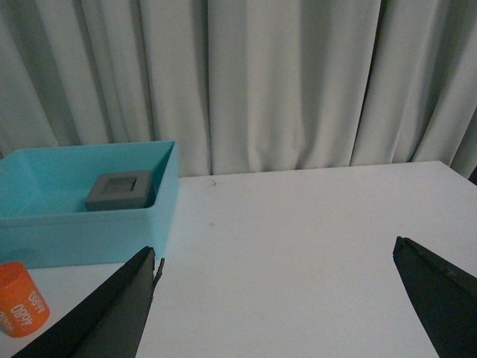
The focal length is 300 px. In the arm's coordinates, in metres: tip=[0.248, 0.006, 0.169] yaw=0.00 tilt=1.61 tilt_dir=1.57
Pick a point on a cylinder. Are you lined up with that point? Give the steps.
Cylinder: pixel (19, 300)
Spot straight below the gripper: below the image
Gap right in the image ≈ -0.264 m
Gap up in the image ≈ 0.152 m
Image right, in the arm's axes = (cos(yaw), sin(yaw)) = (cos(0.00), sin(0.00)) = (1.000, 0.000)
Image up, in the arm's axes = (-sin(yaw), cos(yaw)) = (0.000, 1.000)
Move = gap right · image right + gap up · image up = -0.264 · (1.000, 0.000) + 0.152 · (0.000, 1.000) = (-0.264, 0.152) m
New position = tip + move = (0.248, 0.006) + (-0.264, 0.152) = (-0.016, 0.158) m
Length of the move = √((-0.264)² + 0.152²) = 0.305 m
Lined up (within 0.02 m)? 0.305 ≥ 0.02, so no
